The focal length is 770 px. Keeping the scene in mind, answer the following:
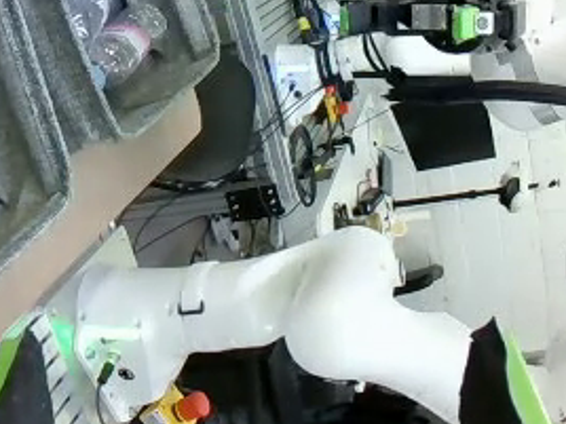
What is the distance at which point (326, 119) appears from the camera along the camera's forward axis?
2382 mm

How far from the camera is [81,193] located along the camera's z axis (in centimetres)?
75.2

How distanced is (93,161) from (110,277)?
253 mm

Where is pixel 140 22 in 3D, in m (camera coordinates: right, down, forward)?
(-0.165, -0.221, 0.865)

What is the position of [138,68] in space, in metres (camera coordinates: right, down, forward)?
(-0.166, -0.165, 0.864)

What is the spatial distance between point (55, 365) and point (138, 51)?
1.303ft

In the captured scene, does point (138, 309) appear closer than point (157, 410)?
Yes

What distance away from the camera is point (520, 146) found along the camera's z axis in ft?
11.110

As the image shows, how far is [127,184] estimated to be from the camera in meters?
0.852

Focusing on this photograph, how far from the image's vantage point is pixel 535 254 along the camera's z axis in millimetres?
3664

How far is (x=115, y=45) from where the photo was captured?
0.775 meters

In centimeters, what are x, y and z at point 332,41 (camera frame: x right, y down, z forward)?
(14.3, -47.5, 210.5)

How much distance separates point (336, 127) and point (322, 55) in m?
0.440

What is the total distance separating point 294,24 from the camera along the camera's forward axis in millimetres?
2276

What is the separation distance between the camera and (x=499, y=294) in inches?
150.25

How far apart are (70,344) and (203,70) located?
0.380 metres

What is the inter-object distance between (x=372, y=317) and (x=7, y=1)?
49.5cm

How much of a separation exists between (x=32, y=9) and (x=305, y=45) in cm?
155.7

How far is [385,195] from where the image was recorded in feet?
9.050
